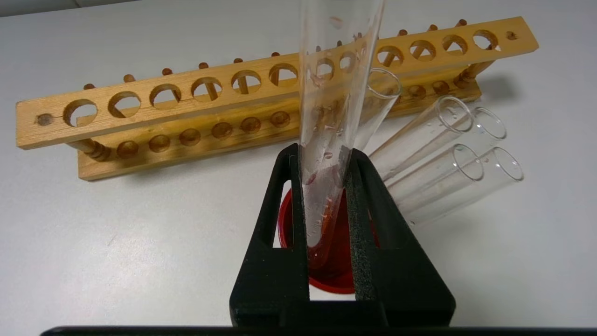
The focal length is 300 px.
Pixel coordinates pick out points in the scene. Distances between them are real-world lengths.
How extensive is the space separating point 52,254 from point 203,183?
0.471ft

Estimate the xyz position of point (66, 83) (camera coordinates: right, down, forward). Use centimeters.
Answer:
(-24.9, -8.9, 32.3)

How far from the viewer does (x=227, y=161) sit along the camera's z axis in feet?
1.00

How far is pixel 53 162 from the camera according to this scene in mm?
293

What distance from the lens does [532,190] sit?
31.2cm

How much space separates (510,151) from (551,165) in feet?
0.15

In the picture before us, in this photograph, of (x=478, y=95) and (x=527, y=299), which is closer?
(x=527, y=299)

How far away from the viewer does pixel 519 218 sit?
0.30 metres

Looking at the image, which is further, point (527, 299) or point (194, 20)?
point (194, 20)

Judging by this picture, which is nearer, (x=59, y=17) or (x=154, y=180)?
(x=154, y=180)

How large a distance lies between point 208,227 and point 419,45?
0.25 metres

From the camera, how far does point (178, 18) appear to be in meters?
0.36

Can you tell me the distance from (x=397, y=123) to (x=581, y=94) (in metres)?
0.23

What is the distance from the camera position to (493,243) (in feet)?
0.96

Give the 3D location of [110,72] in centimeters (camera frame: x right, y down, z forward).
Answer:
(-20.5, -10.3, 33.1)

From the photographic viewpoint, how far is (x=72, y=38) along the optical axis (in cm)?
34.3

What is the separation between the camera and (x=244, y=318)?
0.07 meters

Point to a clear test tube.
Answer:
(333, 94)
